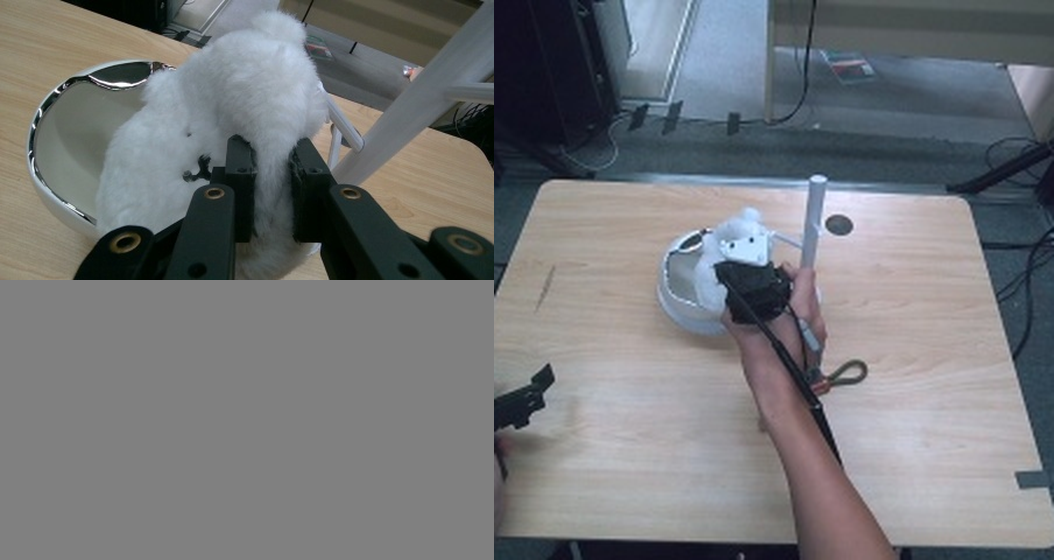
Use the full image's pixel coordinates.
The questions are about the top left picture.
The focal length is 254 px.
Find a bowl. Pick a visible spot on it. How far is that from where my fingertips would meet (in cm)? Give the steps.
Where the fingertips would meet: at (266, 154), depth ≈ 11.2 cm
Bowl: at (63, 145), depth ≈ 19.2 cm
Ahead = object depth − fingertip depth = 19.2 − 11.2 = 8.0 cm
Right of the fingertips ≈ -14.9 cm
Down from the fingertips ≈ -0.2 cm
Total distance = √(ahead² + right² + down²) = √(8.0² + (-14.9)² + (-0.2)²) = 16.9 cm
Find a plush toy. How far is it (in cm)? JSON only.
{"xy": [233, 117], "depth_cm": 10.1}
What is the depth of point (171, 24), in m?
1.615
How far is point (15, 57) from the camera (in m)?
0.308
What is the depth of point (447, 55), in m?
0.104
